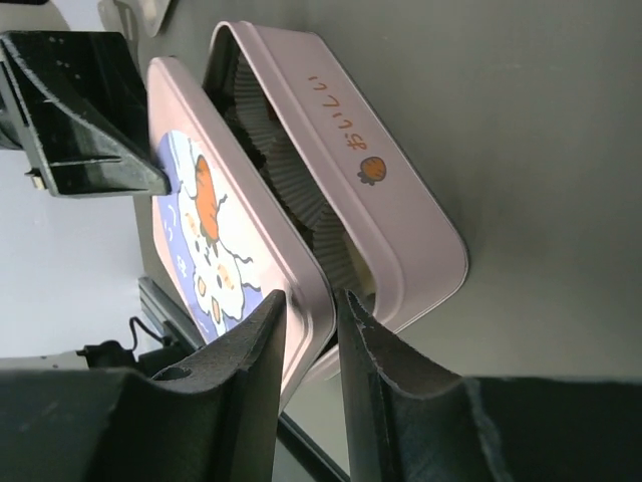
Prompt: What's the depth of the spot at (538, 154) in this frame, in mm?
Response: 146 mm

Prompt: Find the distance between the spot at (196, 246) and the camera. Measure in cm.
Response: 24.0 cm

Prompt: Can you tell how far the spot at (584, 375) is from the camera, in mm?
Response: 147 mm

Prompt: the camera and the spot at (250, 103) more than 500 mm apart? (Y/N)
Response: N

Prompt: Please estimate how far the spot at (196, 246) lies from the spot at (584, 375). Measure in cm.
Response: 20.5 cm

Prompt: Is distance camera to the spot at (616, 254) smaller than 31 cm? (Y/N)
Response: Y

